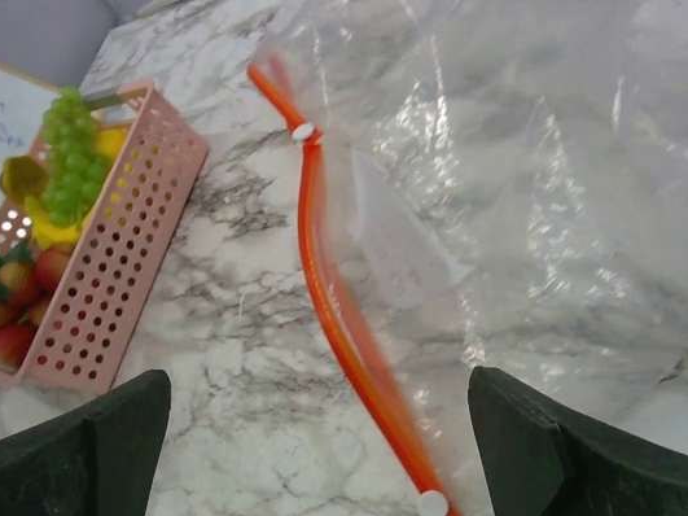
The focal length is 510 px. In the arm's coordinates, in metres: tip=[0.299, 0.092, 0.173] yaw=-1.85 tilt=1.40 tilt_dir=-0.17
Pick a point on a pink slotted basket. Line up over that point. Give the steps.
Pink slotted basket: pixel (84, 333)
Spot straight below the gripper: (479, 467)
Gap right in the image ~ -0.307 m
Gap up in the image ~ 0.136 m
Image right, in the arm's axes = (cos(yaw), sin(yaw)) = (cos(-1.85), sin(-1.85)) = (-0.276, -0.961)
Image up, in the arm's axes = (-sin(yaw), cos(yaw)) = (0.961, -0.276)
Move = gap right * image right + gap up * image up = -0.307 * (-0.276, -0.961) + 0.136 * (0.961, -0.276) = (0.215, 0.257) m
Goal = tip + move = (0.299, 0.092) + (0.215, 0.257) = (0.514, 0.349) m
Distance to move = sqrt(0.215**2 + 0.257**2) = 0.335 m
Lined up before moving (within 0.02 m)? 0.335 >= 0.02, so no
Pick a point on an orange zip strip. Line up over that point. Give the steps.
Orange zip strip: pixel (363, 363)
Spot straight below the gripper: (479, 467)
Gap right in the image ~ -0.064 m
Gap up in the image ~ 0.072 m
Image right, in the arm's axes = (cos(yaw), sin(yaw)) = (cos(-1.85), sin(-1.85)) = (-0.276, -0.961)
Image up, in the arm's axes = (-sin(yaw), cos(yaw)) = (0.961, -0.276)
Move = gap right * image right + gap up * image up = -0.064 * (-0.276, -0.961) + 0.072 * (0.961, -0.276) = (0.087, 0.042) m
Goal = tip + move = (0.299, 0.092) + (0.087, 0.042) = (0.386, 0.134) m
Distance to move = sqrt(0.087**2 + 0.042**2) = 0.097 m
Lined up before moving (within 0.02 m)? 0.097 >= 0.02, so no
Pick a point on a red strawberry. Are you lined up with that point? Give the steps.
Red strawberry: pixel (12, 340)
Spot straight below the gripper: (479, 467)
Gap right in the image ~ -0.374 m
Gap up in the image ~ 0.136 m
Image right, in the arm's axes = (cos(yaw), sin(yaw)) = (cos(-1.85), sin(-1.85)) = (-0.276, -0.961)
Image up, in the arm's axes = (-sin(yaw), cos(yaw)) = (0.961, -0.276)
Move = gap right * image right + gap up * image up = -0.374 * (-0.276, -0.961) + 0.136 * (0.961, -0.276) = (0.234, 0.322) m
Goal = tip + move = (0.299, 0.092) + (0.234, 0.322) = (0.533, 0.414) m
Distance to move = sqrt(0.234**2 + 0.322**2) = 0.398 m
Lined up (within 0.02 m)? 0.398 >= 0.02, so no
